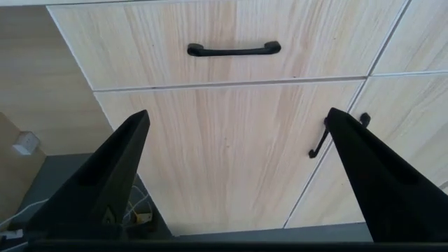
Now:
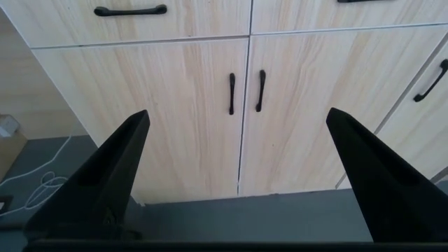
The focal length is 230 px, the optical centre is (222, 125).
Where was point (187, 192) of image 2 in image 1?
[231, 225]
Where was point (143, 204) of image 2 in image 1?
[177, 235]
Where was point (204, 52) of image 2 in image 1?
[305, 95]
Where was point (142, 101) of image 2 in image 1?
[212, 144]
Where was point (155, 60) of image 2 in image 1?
[242, 103]
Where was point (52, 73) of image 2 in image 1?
[113, 116]
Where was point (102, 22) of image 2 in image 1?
[191, 61]
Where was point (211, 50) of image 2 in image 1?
[314, 92]
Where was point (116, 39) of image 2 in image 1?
[203, 81]
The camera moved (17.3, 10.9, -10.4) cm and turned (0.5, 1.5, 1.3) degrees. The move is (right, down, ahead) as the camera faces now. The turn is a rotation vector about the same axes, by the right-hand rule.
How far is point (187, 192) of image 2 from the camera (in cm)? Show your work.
Same point in image 1: (231, 225)
Lens distortion: small
With the camera's turn undone = (231, 225) rotated by (-0.5, -1.5, -1.3) degrees = (227, 227)
Shift in x = 227 - 187 = 40 px
Pixels from centre = 227 - 222 = 5 px
Depth = (focal length · move right - pixels from centre · move ahead) / shift = (230 · 17.3 - 5 · (-10.4)) / 40 = (3979 - (-52)) / 40 = 4031 / 40 = 100.8 cm
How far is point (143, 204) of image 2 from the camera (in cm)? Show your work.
Same point in image 1: (177, 235)
Lens distortion: small
With the camera's turn undone = (177, 235) rotated by (-0.5, -1.5, -1.3) degrees = (173, 239)
Shift in y = 239 - 204 = 35 px
Pixels from centre = 239 - 125 = 114 px
Depth = (focal length · move down - pixels from centre · move ahead) / shift = (230 · 10.9 - 114 · (-10.4)) / 35 = (2507 - (-1185.6)) / 35 = 3692.6 / 35 = 105.5 cm
